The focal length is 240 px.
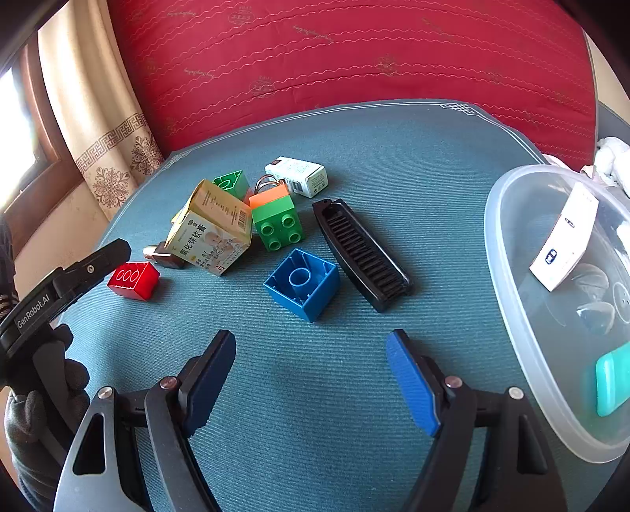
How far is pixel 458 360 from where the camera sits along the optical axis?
101mm

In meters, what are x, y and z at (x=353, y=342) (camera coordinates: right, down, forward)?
(0.023, 0.039, 0.125)

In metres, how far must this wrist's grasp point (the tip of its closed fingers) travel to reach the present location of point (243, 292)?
0.063

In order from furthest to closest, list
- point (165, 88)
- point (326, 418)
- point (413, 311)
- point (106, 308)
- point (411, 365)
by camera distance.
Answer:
point (165, 88), point (106, 308), point (413, 311), point (326, 418), point (411, 365)

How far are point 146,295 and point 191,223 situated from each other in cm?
10.0

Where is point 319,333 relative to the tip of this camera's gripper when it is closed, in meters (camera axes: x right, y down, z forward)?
(0.004, -0.001, 0.003)

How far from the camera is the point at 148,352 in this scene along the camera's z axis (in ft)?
0.496

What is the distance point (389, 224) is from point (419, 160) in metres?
0.113

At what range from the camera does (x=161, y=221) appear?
0.919 feet

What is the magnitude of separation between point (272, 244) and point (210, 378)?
11.7 centimetres

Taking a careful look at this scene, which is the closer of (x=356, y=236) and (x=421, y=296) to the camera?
(x=421, y=296)

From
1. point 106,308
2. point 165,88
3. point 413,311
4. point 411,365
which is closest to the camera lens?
point 411,365

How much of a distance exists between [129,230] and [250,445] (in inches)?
14.05

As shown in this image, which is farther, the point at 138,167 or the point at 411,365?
the point at 138,167

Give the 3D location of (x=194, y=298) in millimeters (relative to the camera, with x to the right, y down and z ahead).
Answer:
(-90, 23, 174)

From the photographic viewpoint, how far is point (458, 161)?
20.9cm

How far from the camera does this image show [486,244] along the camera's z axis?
100 mm

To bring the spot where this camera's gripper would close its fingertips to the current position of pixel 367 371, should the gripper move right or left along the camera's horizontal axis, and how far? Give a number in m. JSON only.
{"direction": "right", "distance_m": 0.028}

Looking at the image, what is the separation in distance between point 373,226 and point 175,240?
0.143 m

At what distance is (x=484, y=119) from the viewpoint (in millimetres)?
284

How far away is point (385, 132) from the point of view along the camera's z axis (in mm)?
288

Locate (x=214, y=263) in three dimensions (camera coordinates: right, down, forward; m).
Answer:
(-0.071, -0.005, 0.169)

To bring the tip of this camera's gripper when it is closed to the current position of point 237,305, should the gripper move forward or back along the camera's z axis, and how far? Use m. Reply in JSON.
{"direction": "forward", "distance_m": 0.030}

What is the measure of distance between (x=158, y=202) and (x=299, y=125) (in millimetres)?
281

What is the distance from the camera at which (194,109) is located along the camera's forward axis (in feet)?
1.652

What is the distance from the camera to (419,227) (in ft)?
0.537

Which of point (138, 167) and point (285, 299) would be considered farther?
point (138, 167)
